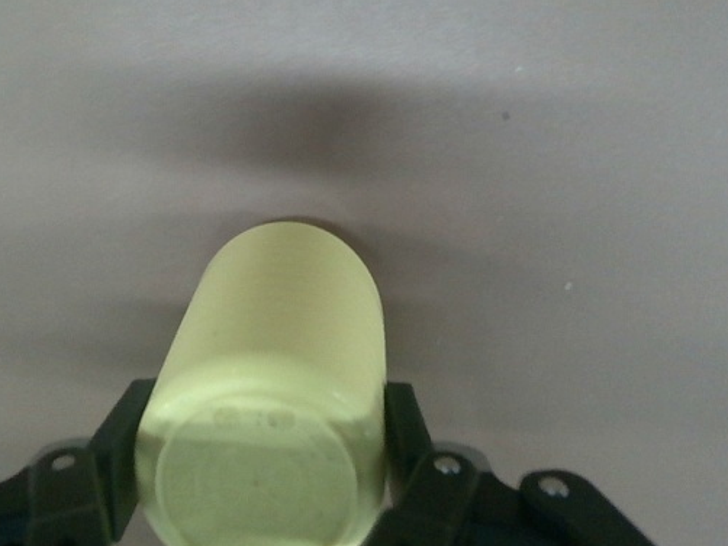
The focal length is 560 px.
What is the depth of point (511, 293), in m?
0.21
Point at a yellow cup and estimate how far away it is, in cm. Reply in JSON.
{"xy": [258, 445], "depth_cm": 11.3}
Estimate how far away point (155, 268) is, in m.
0.22
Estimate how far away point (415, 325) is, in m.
0.22
